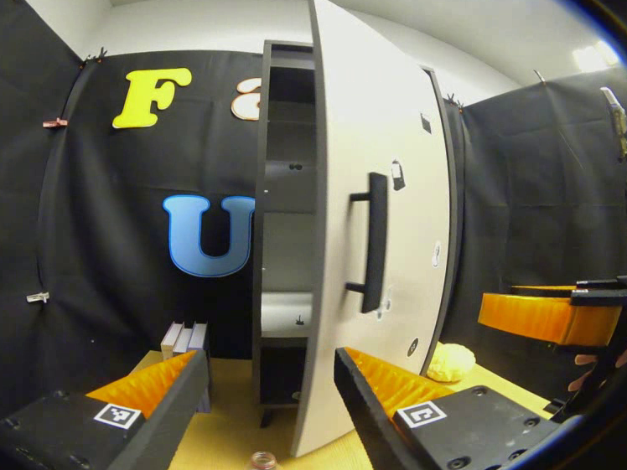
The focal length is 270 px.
Who is nearer to the camera, the point at (256, 313) or the point at (303, 256)?
The point at (256, 313)
Work out how far the cabinet @ (287, 240) is from the point at (138, 285). [mm]
553 mm
Guess how far the cabinet @ (287, 240) is from the lens. [mm]
725 mm
If I'm looking through this camera, how far away is the point at (54, 208) in mm?
607 mm
